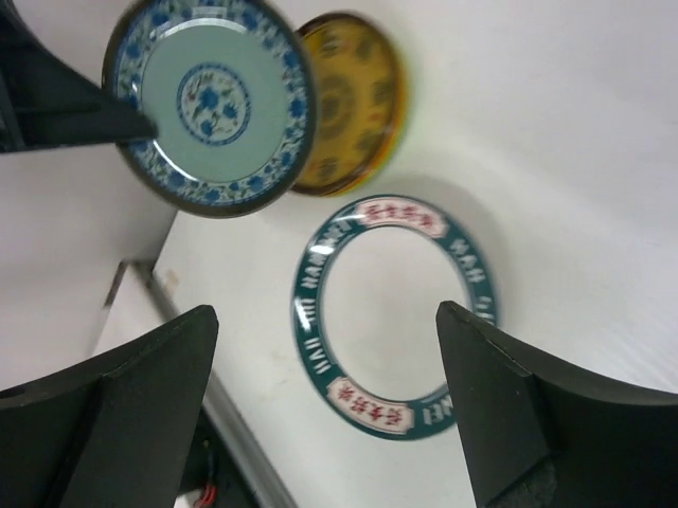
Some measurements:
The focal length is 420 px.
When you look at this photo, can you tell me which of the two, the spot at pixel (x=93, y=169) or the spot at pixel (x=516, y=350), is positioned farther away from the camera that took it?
That's the spot at pixel (x=93, y=169).
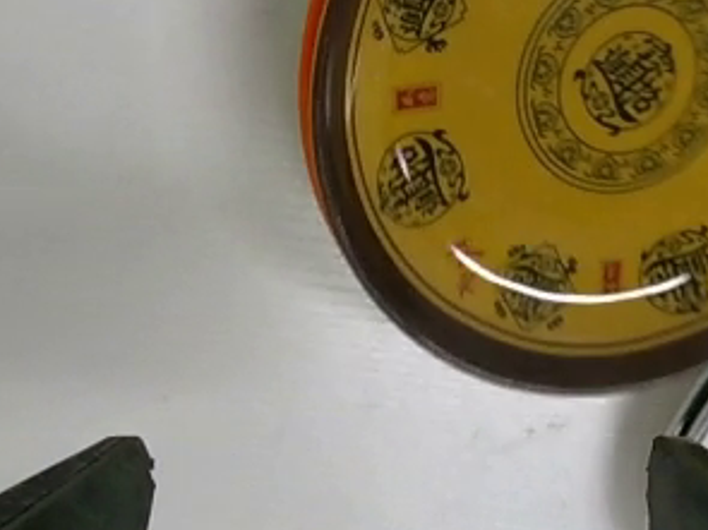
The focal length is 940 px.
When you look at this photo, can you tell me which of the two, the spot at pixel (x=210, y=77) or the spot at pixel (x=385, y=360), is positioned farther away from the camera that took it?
That's the spot at pixel (x=385, y=360).
